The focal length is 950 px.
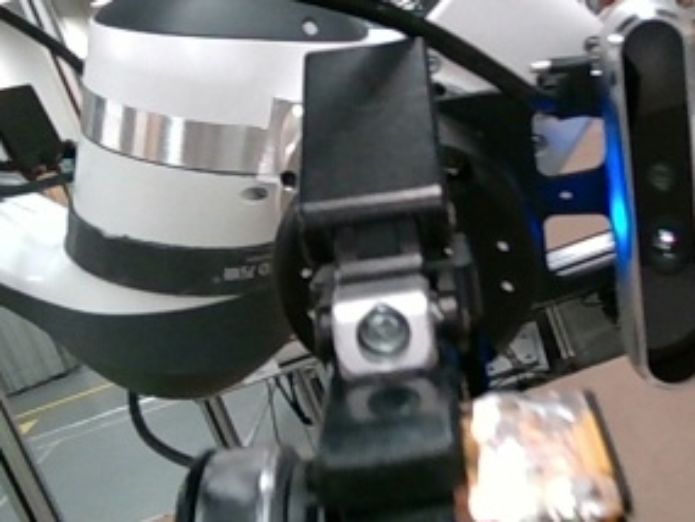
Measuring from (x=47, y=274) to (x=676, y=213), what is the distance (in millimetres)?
240

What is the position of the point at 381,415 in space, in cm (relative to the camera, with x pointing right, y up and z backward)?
(0.7, -3.1, -19.2)

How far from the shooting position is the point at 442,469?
0.603ft

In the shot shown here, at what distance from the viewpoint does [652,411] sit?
1.108 meters

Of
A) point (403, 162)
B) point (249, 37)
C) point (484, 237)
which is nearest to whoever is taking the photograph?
point (403, 162)

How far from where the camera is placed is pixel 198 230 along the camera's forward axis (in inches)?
13.14

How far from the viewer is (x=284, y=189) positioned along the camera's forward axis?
320 millimetres

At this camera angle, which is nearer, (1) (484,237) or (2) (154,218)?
(1) (484,237)

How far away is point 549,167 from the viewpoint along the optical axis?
285 mm

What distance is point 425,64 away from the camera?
248 mm

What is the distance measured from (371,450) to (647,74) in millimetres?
118

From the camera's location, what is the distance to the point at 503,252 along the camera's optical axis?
28.0cm

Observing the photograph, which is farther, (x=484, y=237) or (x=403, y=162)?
(x=484, y=237)

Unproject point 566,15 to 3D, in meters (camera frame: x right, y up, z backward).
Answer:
(0.066, 0.074, -0.277)

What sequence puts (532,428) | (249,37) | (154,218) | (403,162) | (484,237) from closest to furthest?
1. (532,428)
2. (403,162)
3. (484,237)
4. (249,37)
5. (154,218)

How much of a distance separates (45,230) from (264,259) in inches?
3.96

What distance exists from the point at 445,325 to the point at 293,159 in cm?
11.6

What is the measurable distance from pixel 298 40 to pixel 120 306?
122mm

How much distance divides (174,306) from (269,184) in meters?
0.062

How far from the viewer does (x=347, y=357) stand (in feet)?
0.665

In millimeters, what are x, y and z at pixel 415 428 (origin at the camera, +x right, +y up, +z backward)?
(14, -33, -189)

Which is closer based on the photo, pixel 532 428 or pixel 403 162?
pixel 532 428

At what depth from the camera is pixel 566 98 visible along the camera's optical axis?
25.7 centimetres
